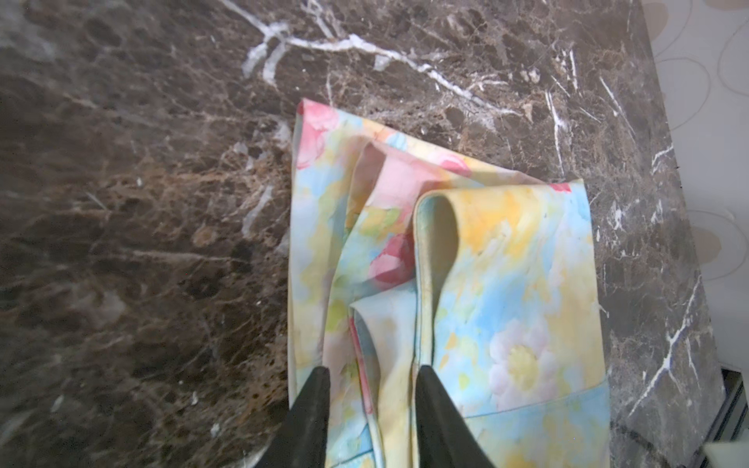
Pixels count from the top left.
Q1. right shift needed to reach the pastel skirt at (506, 283)?
A1. Yes.

Q2. How much more forward travel do the fingers need to be level with the pastel skirt at (506, 283) (inches)? A rough figure will do.
A2. About 2 inches, forward only.

